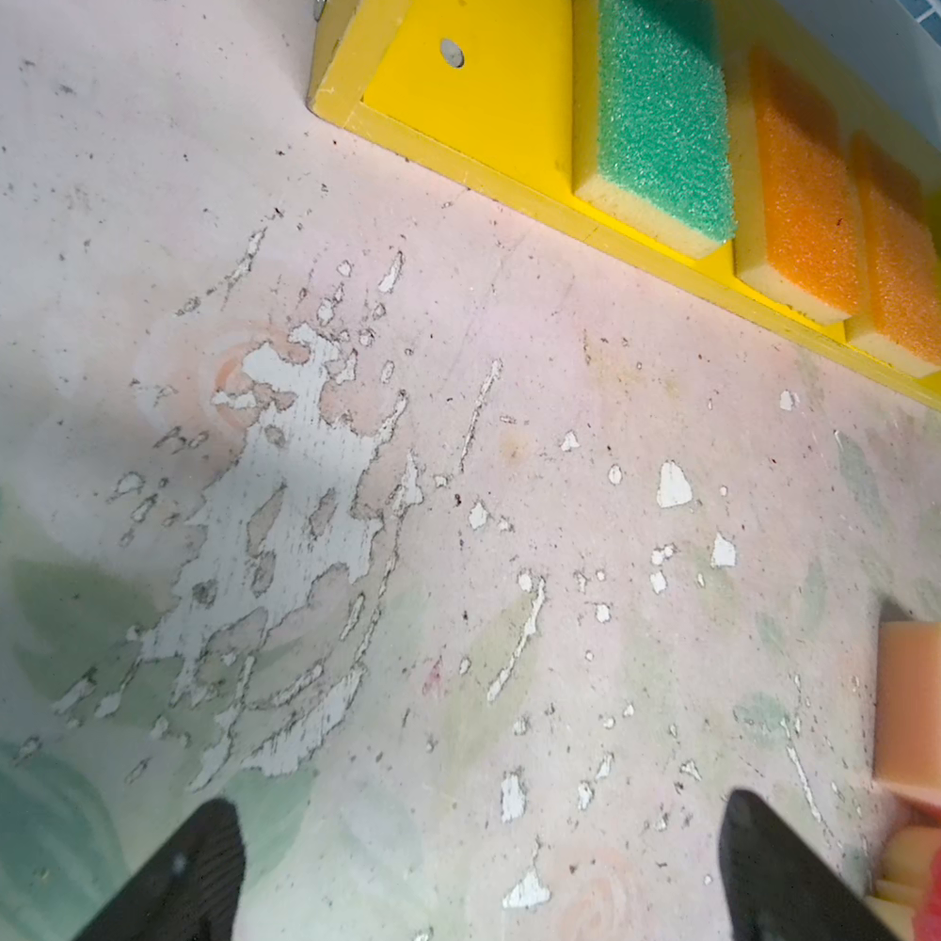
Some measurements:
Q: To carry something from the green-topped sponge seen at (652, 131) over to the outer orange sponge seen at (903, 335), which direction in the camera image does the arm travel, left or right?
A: Right
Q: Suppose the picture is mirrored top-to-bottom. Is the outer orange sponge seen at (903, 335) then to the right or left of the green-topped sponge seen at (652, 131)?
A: Right
